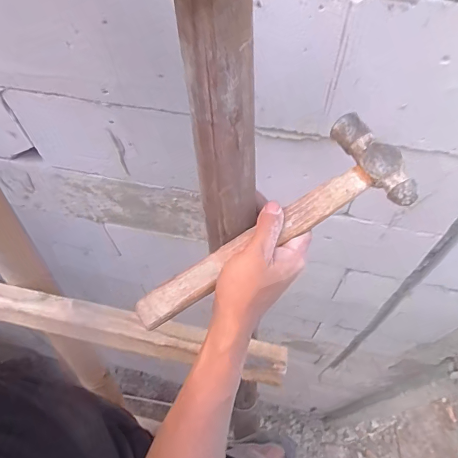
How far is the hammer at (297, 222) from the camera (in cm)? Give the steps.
Edge pixels: (135, 309), (411, 177)
Physical size parallel to the image plane ≈ 30.5 cm
Size in pixels = sqrt((411 - 135)^2 + (309 - 177)^2) = 306 px
Focal length ≈ 400 px
Depth = focal length * physical size / size in pixels = 400 * 30.5 / 306 = 39.9 cm
